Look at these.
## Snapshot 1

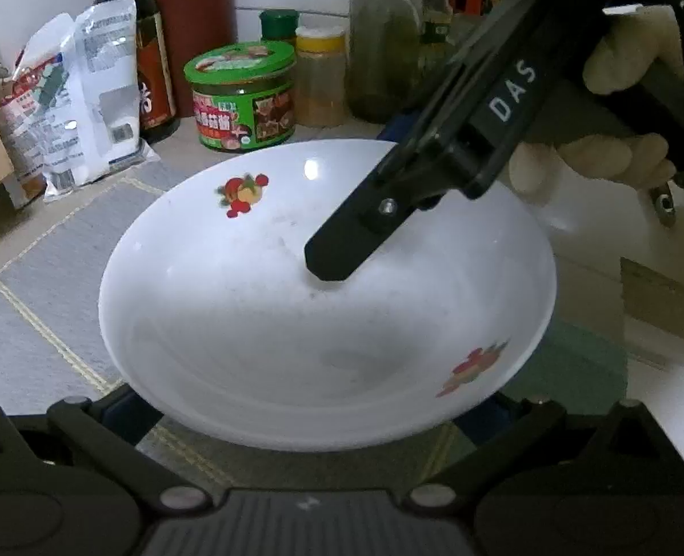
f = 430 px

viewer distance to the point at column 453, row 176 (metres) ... 0.095
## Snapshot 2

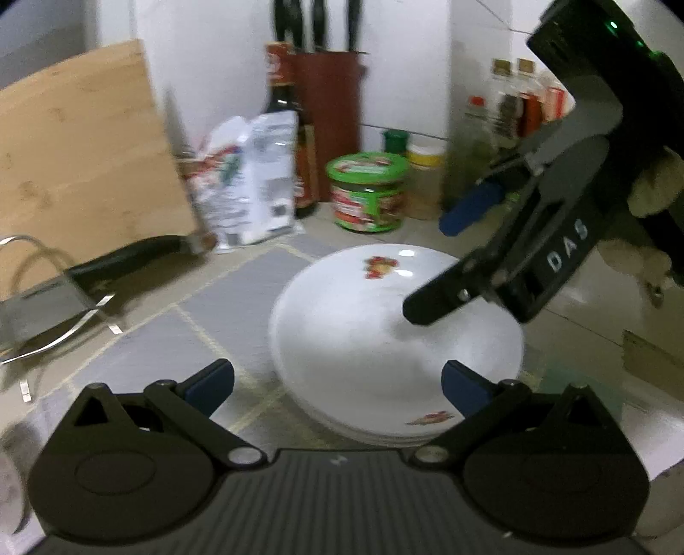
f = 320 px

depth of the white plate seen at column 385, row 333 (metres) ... 0.261
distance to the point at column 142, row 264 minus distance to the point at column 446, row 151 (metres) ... -0.130
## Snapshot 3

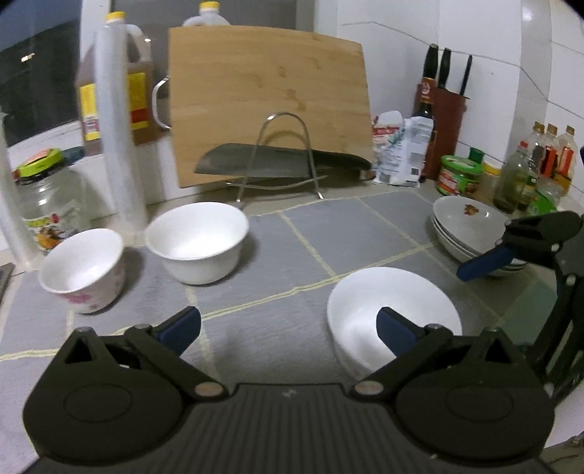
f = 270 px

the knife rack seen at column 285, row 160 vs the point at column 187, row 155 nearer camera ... point at column 187, row 155
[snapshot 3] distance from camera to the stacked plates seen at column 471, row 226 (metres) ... 0.389
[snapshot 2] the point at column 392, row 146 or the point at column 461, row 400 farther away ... point at column 392, row 146
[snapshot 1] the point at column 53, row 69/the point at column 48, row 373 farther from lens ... point at column 53, row 69
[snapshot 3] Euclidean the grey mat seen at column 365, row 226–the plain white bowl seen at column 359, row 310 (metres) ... 0.184
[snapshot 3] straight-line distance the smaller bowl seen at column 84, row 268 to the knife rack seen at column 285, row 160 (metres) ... 0.321
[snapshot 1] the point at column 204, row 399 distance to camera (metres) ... 0.123
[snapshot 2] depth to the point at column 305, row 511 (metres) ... 0.044
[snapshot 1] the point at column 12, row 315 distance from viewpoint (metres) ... 0.222
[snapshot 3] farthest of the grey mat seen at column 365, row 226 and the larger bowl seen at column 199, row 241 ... grey mat
